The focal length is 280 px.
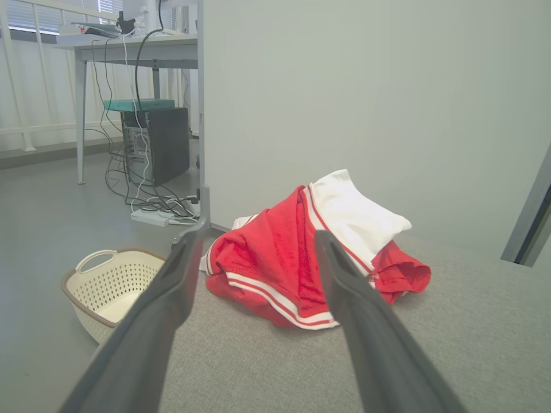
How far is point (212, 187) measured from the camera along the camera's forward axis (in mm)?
1130

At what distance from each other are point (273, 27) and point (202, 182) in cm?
59.8

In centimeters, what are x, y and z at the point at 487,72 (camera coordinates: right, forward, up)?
(45.7, 62.7, 29.0)

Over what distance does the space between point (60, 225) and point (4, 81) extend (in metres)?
1.591

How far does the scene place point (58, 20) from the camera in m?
2.142

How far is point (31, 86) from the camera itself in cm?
212.6

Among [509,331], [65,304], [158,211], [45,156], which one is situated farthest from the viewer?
[45,156]

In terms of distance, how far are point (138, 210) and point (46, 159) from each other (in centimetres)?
152.1

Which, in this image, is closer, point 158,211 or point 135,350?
point 135,350

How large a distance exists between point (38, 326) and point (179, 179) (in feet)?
4.563

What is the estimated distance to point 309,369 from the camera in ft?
0.810

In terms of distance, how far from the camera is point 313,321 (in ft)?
0.924

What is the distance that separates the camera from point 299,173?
921mm

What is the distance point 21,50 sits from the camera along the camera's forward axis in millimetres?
2003

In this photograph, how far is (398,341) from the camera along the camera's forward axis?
6.1 cm

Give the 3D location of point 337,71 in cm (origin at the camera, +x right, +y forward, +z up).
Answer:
(16.4, 77.7, 36.2)

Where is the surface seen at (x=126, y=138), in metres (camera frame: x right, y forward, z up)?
(-0.931, 1.738, 0.427)

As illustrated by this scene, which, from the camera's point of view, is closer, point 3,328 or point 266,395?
point 266,395

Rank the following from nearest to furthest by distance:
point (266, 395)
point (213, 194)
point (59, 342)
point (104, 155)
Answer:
1. point (266, 395)
2. point (59, 342)
3. point (213, 194)
4. point (104, 155)

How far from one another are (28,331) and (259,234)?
0.822m

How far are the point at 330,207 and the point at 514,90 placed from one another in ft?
1.847

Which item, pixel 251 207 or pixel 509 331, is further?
pixel 251 207

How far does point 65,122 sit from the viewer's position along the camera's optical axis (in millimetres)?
2426
